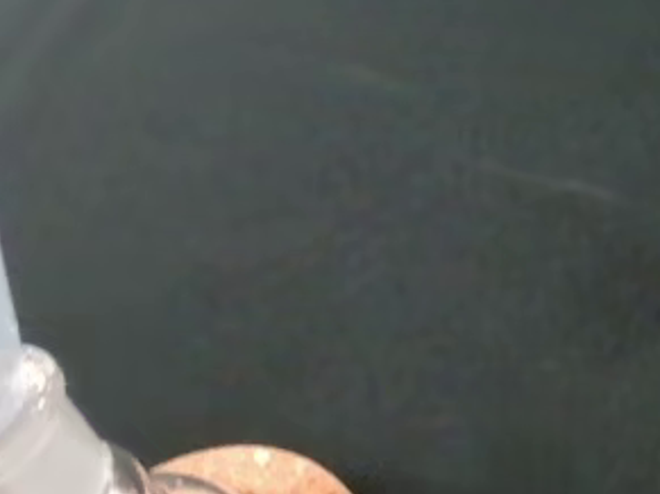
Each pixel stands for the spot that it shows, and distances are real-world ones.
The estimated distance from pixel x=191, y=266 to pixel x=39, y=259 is 58 millimetres.
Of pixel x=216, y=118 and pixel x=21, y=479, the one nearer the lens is pixel x=21, y=479.
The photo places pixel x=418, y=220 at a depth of 336 millimetres.
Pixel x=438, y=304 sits 313 millimetres from the camera.
